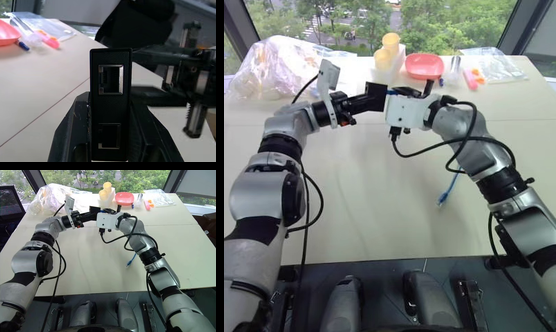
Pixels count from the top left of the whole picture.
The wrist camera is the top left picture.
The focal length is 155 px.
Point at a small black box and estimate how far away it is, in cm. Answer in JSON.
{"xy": [110, 57], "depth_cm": 7.9}
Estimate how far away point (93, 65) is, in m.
0.08
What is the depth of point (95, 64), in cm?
8.0
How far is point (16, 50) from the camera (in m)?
0.42
